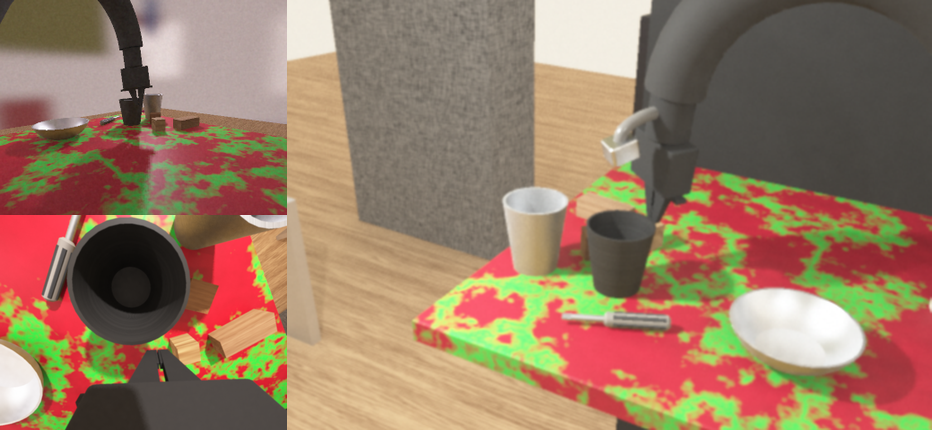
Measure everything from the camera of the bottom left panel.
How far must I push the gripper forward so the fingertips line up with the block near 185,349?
Estimated 0.040 meters.
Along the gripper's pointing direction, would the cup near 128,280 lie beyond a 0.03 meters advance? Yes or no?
Yes
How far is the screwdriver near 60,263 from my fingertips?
0.139 meters, roughly.
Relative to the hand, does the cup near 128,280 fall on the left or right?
Left!
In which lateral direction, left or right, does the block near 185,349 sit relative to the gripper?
Right for the block near 185,349.
